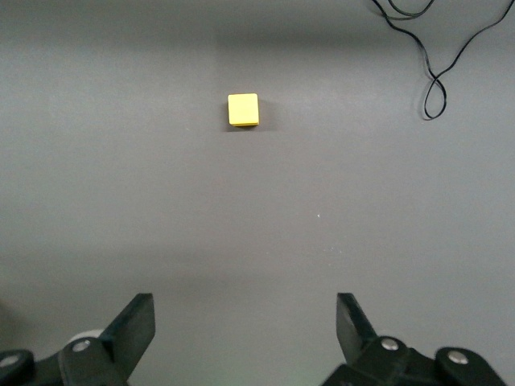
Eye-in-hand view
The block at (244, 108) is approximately 5.1 cm in width.
